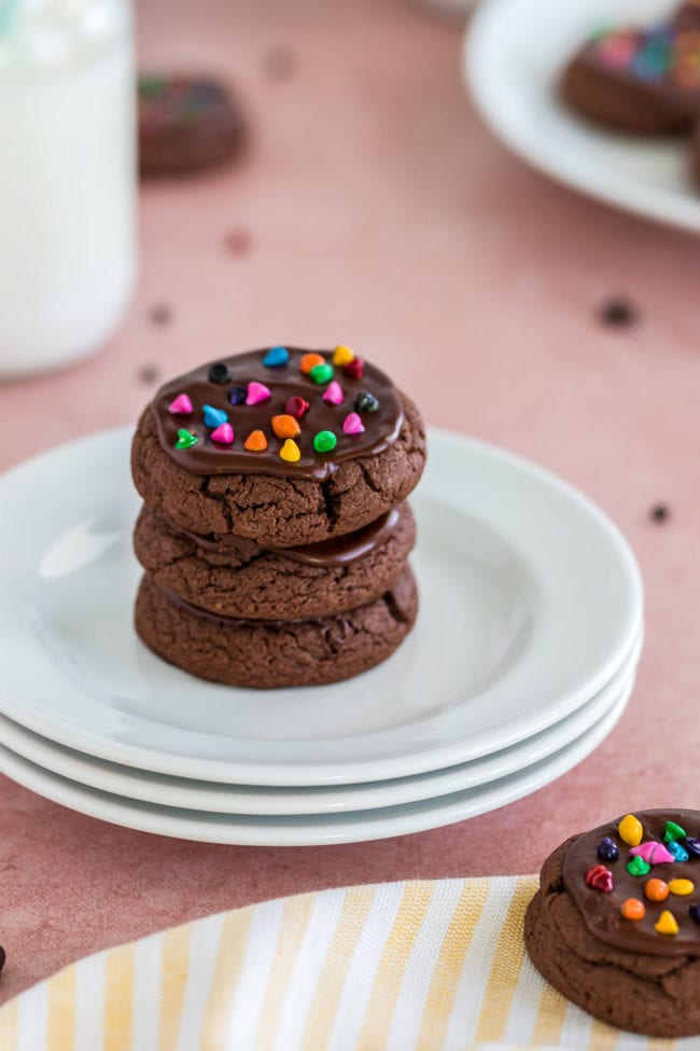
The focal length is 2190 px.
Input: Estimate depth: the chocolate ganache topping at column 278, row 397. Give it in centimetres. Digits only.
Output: 50.2
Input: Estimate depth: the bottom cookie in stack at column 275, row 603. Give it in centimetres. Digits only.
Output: 50.0
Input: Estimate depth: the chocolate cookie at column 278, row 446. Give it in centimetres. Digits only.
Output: 48.9
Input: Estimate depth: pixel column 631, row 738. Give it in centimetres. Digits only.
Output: 53.2
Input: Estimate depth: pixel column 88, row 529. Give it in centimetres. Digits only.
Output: 55.8
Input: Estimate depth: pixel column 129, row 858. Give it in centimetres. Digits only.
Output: 48.8
